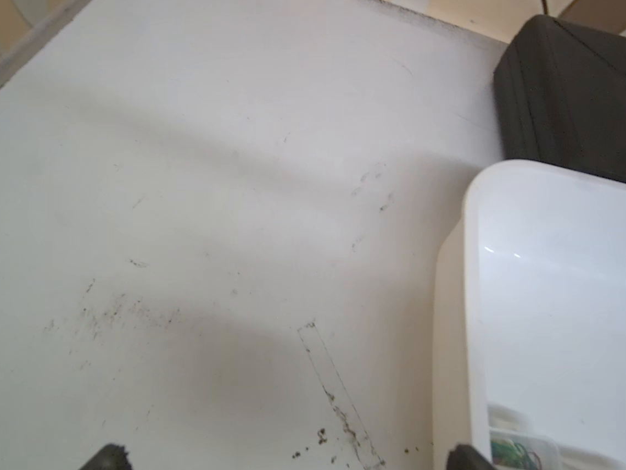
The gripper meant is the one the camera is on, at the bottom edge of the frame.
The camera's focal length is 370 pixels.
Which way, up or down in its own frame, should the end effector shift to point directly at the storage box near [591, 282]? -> down
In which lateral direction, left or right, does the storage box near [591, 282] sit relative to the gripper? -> right
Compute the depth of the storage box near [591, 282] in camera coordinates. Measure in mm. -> 272
